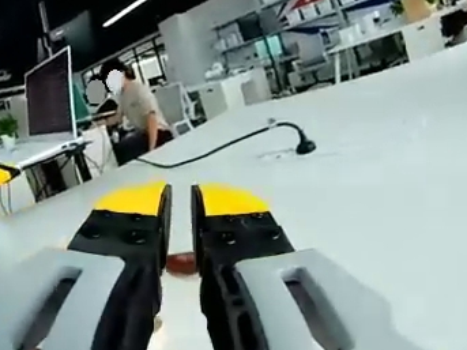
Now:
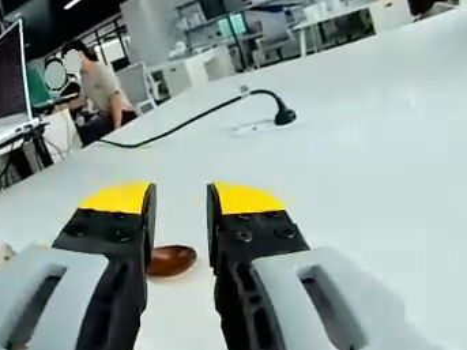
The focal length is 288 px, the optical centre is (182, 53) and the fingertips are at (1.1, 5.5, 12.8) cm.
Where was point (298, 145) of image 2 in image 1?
[316, 172]
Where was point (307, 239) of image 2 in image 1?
[291, 240]
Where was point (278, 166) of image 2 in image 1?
[293, 192]
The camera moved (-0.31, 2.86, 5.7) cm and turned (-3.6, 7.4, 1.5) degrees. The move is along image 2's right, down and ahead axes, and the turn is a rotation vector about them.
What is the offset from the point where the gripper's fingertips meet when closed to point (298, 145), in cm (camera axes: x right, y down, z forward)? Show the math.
Match in image 1: (316, 172)
Lens distortion: too large to triangulate
Estimated depth ≈ 33.9 cm
Right of the camera ≈ 15.1 cm
Down from the camera ≈ 11.9 cm
From the fingertips = (right, down, depth) - fingertips = (15.1, 11.9, 33.9) - (1.1, 5.5, 12.8) = (14.0, 6.4, 21.1) cm
Would closing now pinch that exact spot? no
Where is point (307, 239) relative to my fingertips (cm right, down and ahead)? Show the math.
Match in image 1: (291, 240)
Lens distortion: too large to triangulate
Estimated depth ≈ 17.1 cm
Right of the camera ≈ 9.5 cm
Down from the camera ≈ 14.2 cm
From the fingertips = (right, down, depth) - fingertips = (9.5, 14.2, 17.1) - (1.1, 5.5, 12.8) = (8.4, 8.7, 4.3) cm
Would closing now pinch that exact spot? no
